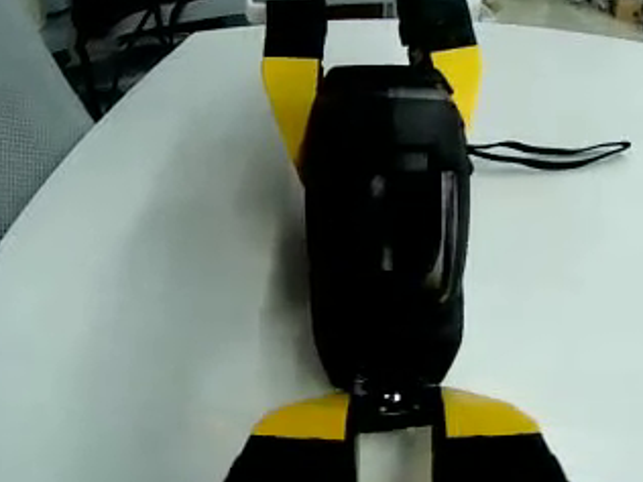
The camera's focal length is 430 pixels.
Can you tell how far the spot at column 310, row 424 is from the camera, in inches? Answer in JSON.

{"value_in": 3.7}

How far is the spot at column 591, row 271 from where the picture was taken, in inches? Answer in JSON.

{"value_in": 6.6}

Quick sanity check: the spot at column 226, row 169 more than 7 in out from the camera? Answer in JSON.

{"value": true}

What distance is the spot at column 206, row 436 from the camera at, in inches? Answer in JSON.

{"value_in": 5.3}

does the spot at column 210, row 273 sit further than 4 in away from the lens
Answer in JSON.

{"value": true}

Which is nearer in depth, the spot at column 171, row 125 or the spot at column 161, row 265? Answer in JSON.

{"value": "spot at column 161, row 265"}

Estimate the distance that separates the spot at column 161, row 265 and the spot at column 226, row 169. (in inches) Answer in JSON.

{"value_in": 3.1}

